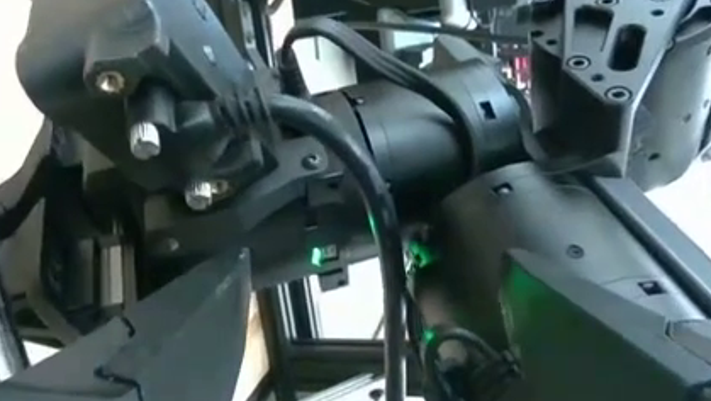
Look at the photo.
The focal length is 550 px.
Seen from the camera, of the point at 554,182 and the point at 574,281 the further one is the point at 554,182.
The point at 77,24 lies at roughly 10.1 cm from the camera.
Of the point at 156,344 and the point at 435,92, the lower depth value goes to the point at 156,344.
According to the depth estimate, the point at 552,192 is 14.1 cm from the camera.
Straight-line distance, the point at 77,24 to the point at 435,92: 9.9 cm.
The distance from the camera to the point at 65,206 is 14.5 cm.
